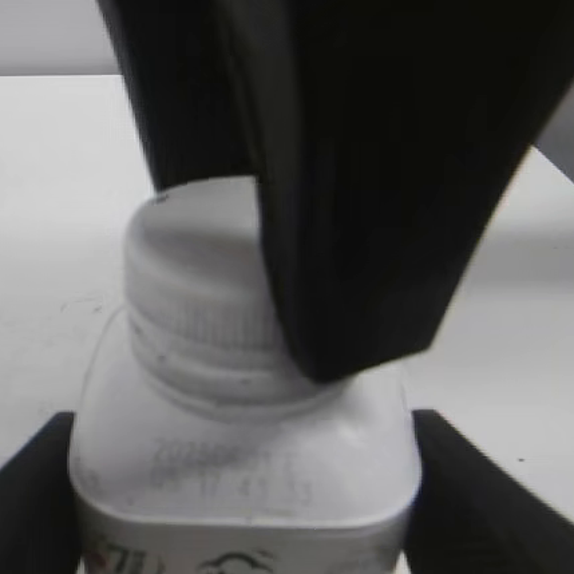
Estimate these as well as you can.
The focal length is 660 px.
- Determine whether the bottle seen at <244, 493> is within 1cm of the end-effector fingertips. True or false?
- false
